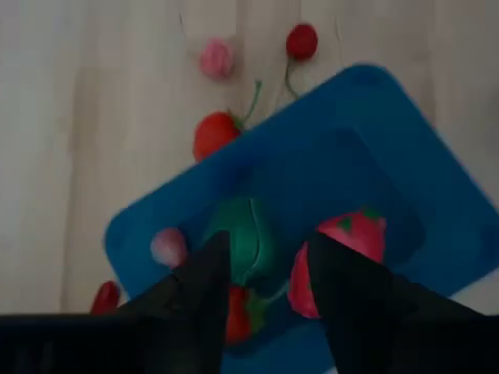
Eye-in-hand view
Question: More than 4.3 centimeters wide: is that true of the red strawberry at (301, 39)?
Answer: No

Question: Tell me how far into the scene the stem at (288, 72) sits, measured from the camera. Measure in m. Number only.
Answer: 0.26

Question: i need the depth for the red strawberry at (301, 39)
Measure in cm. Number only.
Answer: 24

